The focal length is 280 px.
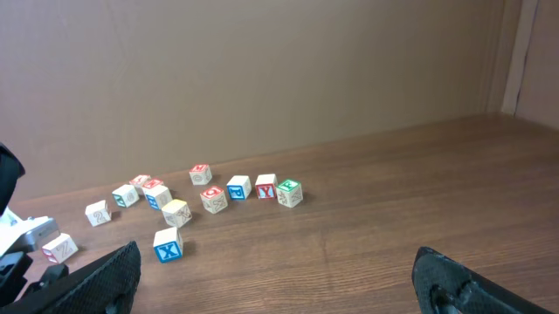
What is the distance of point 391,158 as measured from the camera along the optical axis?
520 millimetres

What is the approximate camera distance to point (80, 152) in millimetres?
602

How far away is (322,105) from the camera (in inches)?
23.64

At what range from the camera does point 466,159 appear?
0.478 meters

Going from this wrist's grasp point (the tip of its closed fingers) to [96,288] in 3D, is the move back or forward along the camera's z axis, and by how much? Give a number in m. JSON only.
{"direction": "back", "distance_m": 0.022}

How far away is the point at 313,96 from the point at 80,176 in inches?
21.27

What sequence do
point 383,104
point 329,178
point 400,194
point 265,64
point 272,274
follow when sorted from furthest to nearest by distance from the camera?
point 383,104
point 265,64
point 329,178
point 400,194
point 272,274

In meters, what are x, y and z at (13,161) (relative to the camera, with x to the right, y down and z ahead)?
(-0.238, 0.005, 0.254)

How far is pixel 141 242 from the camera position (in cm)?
42.1

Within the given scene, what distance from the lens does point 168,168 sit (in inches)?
24.97

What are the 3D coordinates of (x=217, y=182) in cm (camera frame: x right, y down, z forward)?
(-11.6, 5.2, 55.1)

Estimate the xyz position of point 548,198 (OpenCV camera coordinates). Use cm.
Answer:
(34.9, 5.4, 36.1)

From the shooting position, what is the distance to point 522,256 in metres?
0.292

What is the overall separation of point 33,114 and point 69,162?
115 mm

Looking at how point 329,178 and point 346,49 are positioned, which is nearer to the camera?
point 329,178

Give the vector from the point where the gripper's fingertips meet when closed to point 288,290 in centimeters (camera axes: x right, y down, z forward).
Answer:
(1.3, 11.0, 21.0)

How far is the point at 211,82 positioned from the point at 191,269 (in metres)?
0.357

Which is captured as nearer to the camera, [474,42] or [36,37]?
[36,37]

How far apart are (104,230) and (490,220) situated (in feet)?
1.854

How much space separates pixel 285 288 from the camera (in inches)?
12.11

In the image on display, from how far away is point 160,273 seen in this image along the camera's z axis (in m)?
0.359

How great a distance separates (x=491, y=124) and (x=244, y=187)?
520 millimetres

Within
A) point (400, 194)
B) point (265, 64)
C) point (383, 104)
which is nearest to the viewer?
point (400, 194)

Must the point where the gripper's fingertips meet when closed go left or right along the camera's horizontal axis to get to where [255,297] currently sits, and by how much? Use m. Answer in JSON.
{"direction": "left", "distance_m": 0.023}

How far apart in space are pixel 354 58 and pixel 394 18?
101 mm

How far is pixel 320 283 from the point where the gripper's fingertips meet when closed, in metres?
0.239

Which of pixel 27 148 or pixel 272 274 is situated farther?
pixel 27 148
